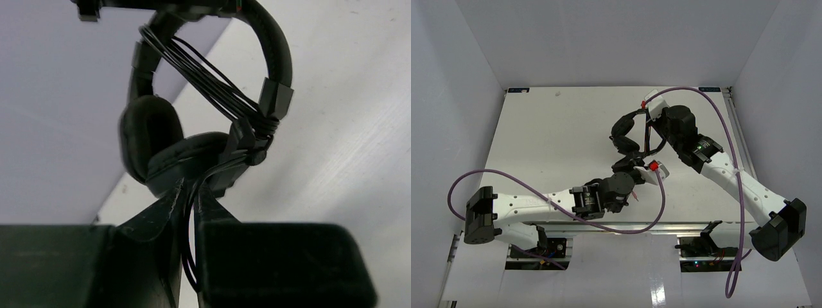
(1) how far ahead of the gripper tips is the headband at x=273, y=45 along its axis
[mm]
Solution: roughly 85 mm
(2) Where's the earcups at x=151, y=137 relative to the claw, left or right?
Solution: left
(3) Along the approach axis only, how far from the fingertips to the earcups at x=151, y=137, in mm?
Solution: roughly 81 mm
